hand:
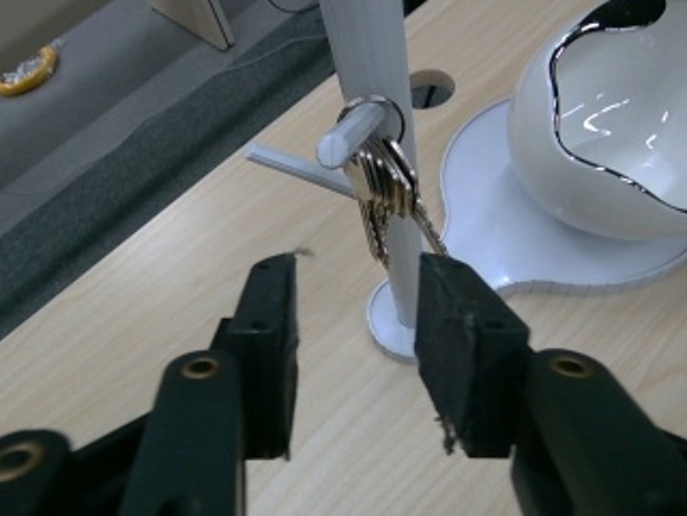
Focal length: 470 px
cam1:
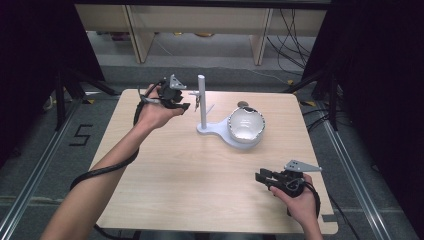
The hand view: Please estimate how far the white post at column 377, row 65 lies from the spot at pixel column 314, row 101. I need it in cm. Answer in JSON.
{"value_cm": 31.2}
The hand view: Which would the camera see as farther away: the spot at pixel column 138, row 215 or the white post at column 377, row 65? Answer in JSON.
{"value": "spot at pixel column 138, row 215"}
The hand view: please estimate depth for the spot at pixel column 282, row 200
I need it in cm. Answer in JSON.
{"value_cm": 37.5}
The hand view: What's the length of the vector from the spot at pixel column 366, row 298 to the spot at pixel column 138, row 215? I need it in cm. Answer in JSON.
{"value_cm": 98.5}
